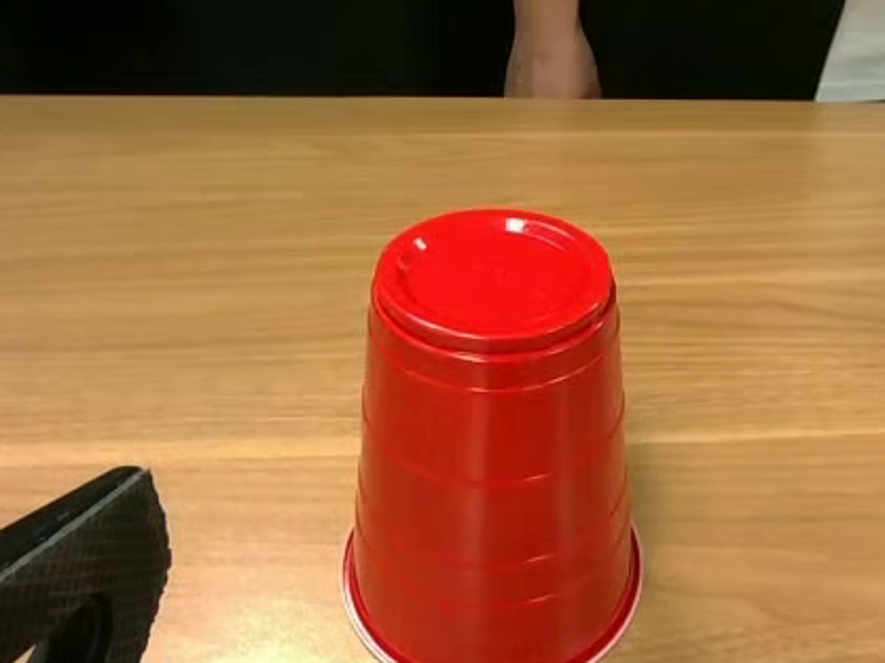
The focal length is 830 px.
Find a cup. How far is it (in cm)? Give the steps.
Location: (490, 564)
Edge pixels: (363, 453), (623, 453)
Apparent size = 623 - 363 = 260 px
Real size: about 7.0 cm
Distance = focal length * real size / apparent size = 830 * 7.0 / 260 = 22.3 cm
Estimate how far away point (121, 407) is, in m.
0.32
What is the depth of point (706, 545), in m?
0.28
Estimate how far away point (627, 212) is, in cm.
47.4
